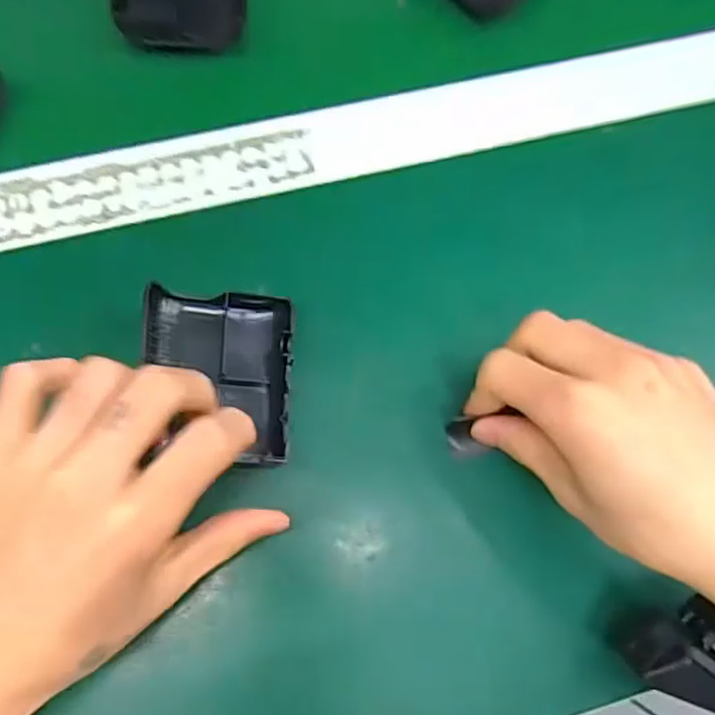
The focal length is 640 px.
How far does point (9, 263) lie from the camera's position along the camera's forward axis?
33.2 centimetres

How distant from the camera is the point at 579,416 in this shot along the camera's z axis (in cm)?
25.6

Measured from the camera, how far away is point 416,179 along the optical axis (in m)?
0.382

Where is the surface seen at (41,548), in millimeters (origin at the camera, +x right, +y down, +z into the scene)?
(-107, 65, 201)

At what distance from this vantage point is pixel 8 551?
20.4 cm

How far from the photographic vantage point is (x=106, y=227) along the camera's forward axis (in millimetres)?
339

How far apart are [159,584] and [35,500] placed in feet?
0.188

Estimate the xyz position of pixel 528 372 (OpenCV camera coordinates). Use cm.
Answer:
(7.0, 1.1, 27.6)

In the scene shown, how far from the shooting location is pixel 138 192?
0.346m

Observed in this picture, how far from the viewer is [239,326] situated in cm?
31.0

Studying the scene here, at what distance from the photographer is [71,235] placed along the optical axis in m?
0.336

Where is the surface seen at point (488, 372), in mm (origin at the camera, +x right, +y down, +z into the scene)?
(56, 11, 290)

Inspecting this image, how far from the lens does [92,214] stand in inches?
13.35
